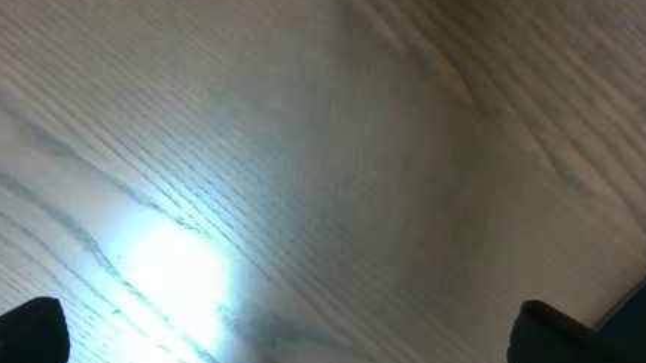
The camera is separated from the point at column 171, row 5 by 30.7 cm.
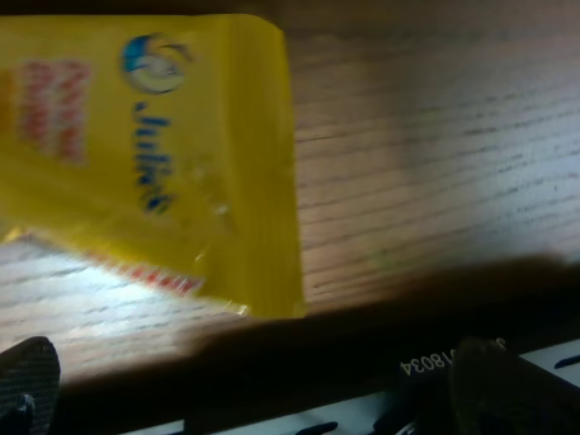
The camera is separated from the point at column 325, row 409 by 13.7 cm.
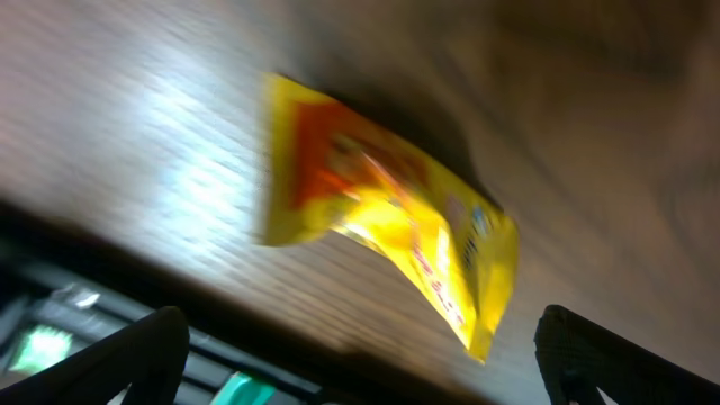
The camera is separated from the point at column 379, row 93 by 14.4 cm.
